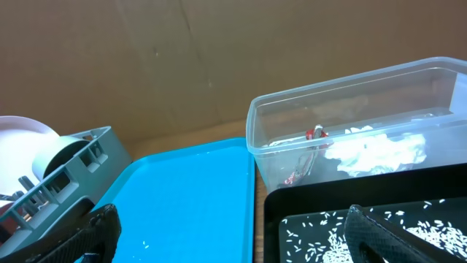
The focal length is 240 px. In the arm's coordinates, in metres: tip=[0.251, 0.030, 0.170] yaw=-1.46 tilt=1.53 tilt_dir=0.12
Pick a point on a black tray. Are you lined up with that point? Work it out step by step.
Black tray: pixel (436, 183)
Spot straight below the gripper: below the image
Offset right in the image ≈ 0.194 m
Offset up in the image ≈ 0.139 m
Image right, in the arm's axes = (cos(yaw), sin(yaw)) = (cos(-1.46), sin(-1.46)) = (0.111, -0.994)
Image up, in the arm's axes = (-sin(yaw), cos(yaw)) = (0.994, 0.111)
Move = offset right × image right + offset up × image up = 0.194 × (0.111, -0.994) + 0.139 × (0.994, 0.111) = (0.160, -0.177) m
Goal = tip + move = (0.251, 0.030) + (0.160, -0.177) = (0.411, -0.147) m
Distance to move = √(0.160² + (-0.177)²) = 0.239 m
Lined up (within 0.02 m)? 0.239 ≥ 0.02, so no
